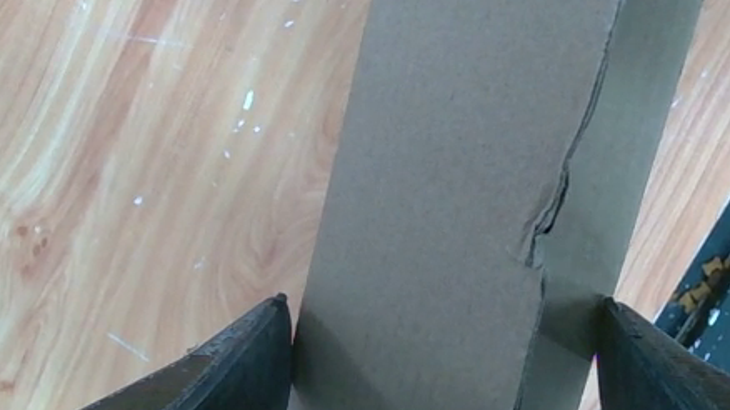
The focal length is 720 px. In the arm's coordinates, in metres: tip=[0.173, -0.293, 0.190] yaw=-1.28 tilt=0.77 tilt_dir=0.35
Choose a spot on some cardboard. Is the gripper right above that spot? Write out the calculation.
Cardboard: at (515, 79)
Going straight down, the gripper lands at: (446, 312)
Offset right in the picture ≈ 0.013 m
Offset up in the picture ≈ 0.045 m
Picture right, in the arm's axes = (cos(yaw), sin(yaw)) = (cos(-1.28), sin(-1.28)) = (0.287, -0.958)
Picture up, in the arm's axes = (-sin(yaw), cos(yaw)) = (0.958, 0.287)
Move = offset right × picture right + offset up × picture up = 0.013 × (0.287, -0.958) + 0.045 × (0.958, 0.287) = (0.047, 0.000) m
Goal = tip + move = (0.173, -0.293) + (0.047, 0.000) = (0.220, -0.293) m
Length of the move = √(0.047² + 0.000²) = 0.047 m
Lined up (within 0.02 m)? 0.047 ≥ 0.02, so no
